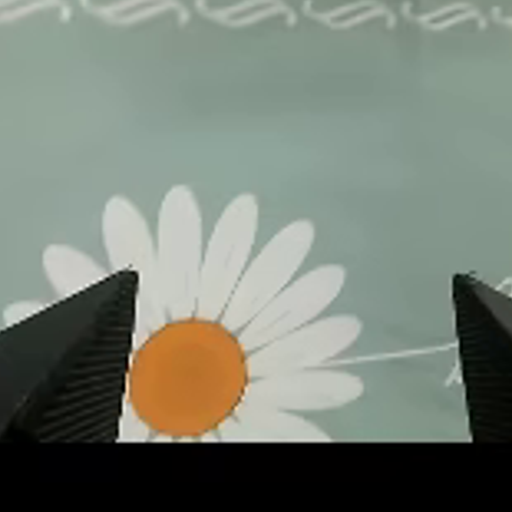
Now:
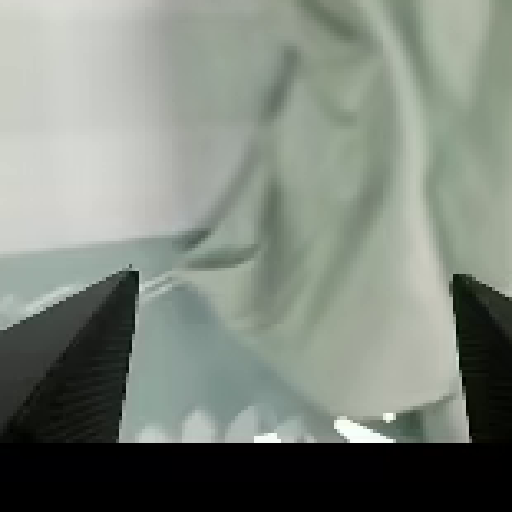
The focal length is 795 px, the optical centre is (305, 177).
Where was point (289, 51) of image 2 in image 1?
out of view
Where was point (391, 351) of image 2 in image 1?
[435, 149]
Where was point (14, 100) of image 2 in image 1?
out of view
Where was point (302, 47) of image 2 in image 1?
out of view
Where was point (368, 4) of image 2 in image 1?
out of view
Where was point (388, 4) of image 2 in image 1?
out of view
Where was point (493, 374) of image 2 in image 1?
on the gripper
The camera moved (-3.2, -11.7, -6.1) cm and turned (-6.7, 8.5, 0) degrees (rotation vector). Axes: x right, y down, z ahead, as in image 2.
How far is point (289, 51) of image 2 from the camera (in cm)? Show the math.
In image 1: out of view, so can't triangulate
Estimated depth ≈ 29.1 cm
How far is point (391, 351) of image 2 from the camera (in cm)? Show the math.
In image 1: (435, 149)
Lens distortion: small
Without the rotation = (435, 149) rotated by (6.7, -8.5, 0) degrees = (317, 56)
Parallax in y = 56 − 351 = -295 px
Pixels from centre = 56 − 177 = -121 px
Depth = (focal length × move down − pixels from centre × move ahead) ÷ parallax = (795 × (-11.7) − (-121) × (-6.1)) ÷ (-295) = (-9301.5 − 738.1) ÷ (-295) = -10039.6 ÷ (-295) = 34.0 cm
